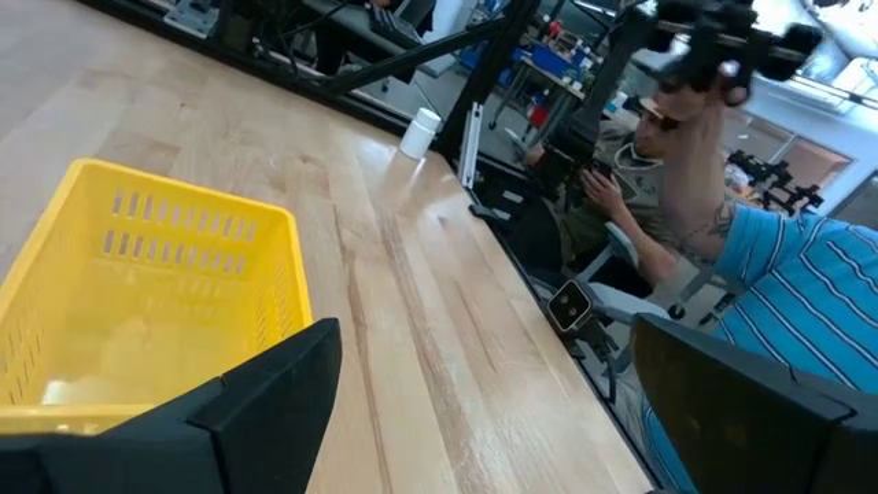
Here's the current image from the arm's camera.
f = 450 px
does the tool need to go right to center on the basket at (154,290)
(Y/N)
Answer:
N
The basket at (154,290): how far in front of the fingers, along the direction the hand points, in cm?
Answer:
13.6
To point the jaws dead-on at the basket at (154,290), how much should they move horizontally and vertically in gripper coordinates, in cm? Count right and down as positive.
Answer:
[-17.9, 5.3]
